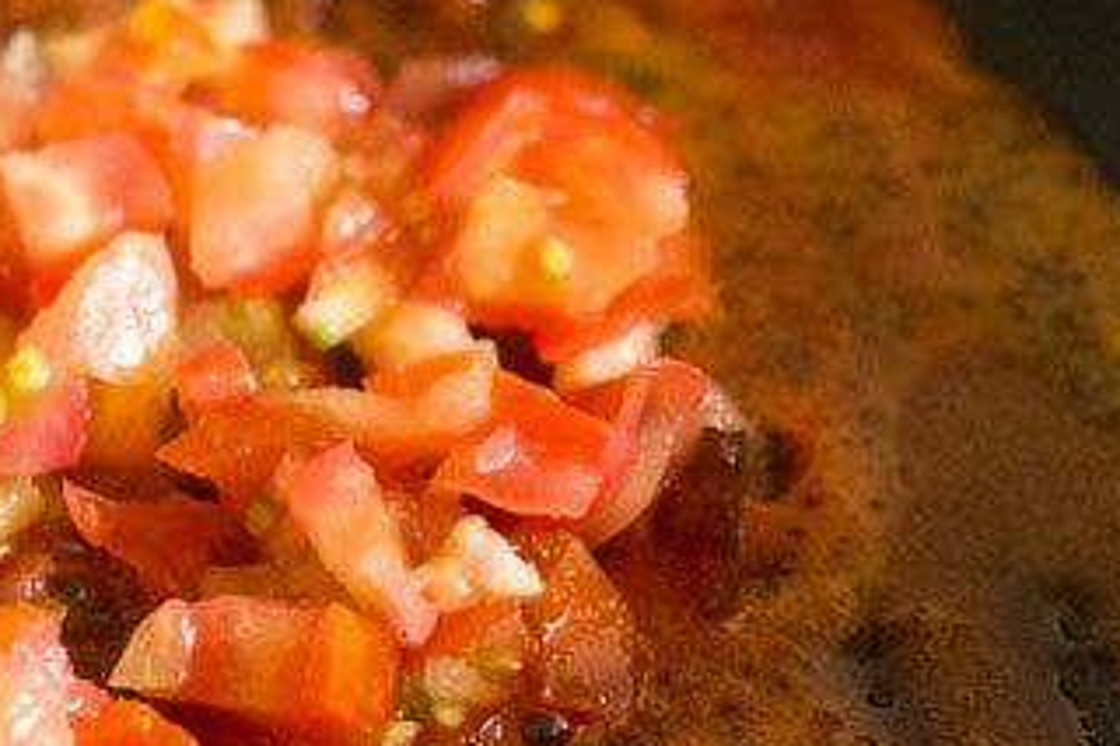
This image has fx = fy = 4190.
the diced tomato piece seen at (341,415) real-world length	1.1 in
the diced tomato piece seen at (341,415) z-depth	13.2 in
